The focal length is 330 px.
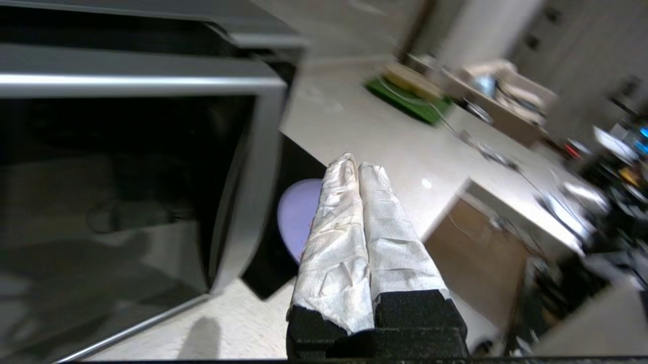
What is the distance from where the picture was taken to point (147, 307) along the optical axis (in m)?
0.341

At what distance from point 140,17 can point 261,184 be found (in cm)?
14.0

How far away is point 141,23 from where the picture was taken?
8.46 inches

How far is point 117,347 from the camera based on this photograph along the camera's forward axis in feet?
1.015

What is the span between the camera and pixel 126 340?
0.316m

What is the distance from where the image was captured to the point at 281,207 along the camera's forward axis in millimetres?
477

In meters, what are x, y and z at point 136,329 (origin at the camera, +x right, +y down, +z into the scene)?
(-0.186, 0.145, 0.324)

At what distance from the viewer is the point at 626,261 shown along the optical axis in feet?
1.868

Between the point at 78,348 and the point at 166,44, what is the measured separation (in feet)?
0.909

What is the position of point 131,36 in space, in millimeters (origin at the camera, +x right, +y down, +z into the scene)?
(-125, -95, 215)

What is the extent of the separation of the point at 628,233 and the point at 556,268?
0.138 m

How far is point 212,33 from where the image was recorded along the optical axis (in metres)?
0.251

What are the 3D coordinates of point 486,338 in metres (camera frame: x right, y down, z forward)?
(0.260, 0.251, 0.528)

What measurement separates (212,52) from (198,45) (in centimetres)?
1.3

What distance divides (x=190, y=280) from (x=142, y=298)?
4.9 cm

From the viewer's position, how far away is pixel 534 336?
1.767ft

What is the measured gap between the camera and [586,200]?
0.943m
